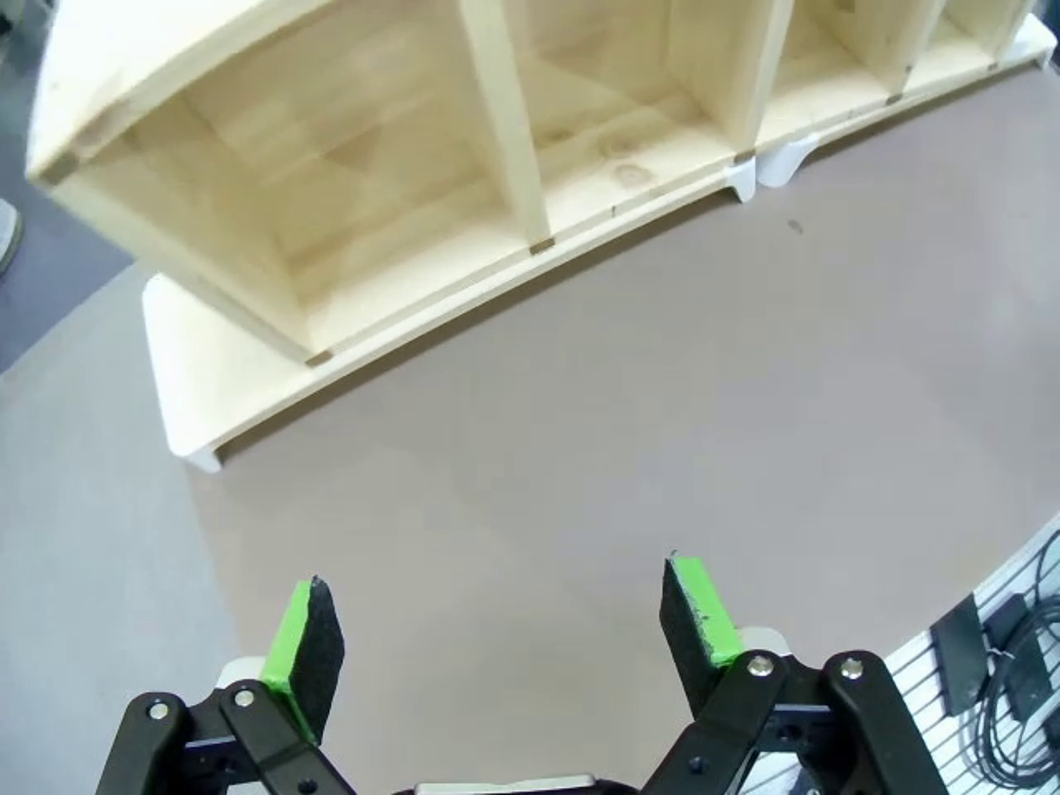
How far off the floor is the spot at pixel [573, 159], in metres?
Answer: about 0.070 metres
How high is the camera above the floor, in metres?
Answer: about 0.460 metres
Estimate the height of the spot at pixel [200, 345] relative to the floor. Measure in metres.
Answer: about 0.054 metres
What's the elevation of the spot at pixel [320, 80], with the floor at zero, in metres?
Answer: about 0.144 metres
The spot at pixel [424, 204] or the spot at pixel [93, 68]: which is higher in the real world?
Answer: the spot at pixel [93, 68]
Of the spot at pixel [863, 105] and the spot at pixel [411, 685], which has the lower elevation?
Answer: the spot at pixel [411, 685]
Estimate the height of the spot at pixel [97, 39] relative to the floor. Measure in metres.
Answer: about 0.344 metres
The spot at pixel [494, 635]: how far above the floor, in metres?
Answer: about 0.000 metres
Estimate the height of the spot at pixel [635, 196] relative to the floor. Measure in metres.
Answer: about 0.069 metres
